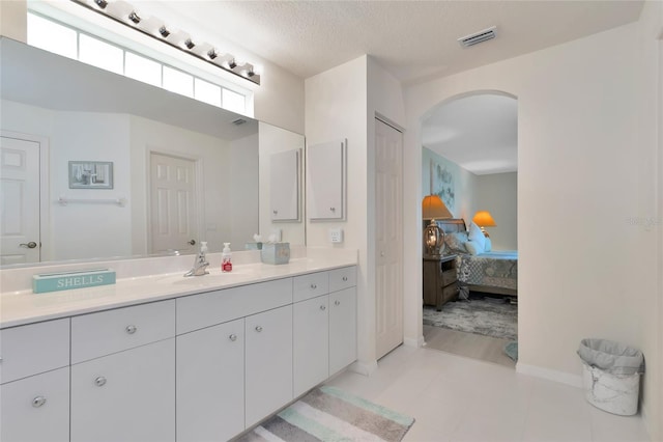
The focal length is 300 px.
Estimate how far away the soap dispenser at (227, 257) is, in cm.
205.1
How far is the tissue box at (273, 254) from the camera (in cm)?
234.0
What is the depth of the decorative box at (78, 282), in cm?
140.3
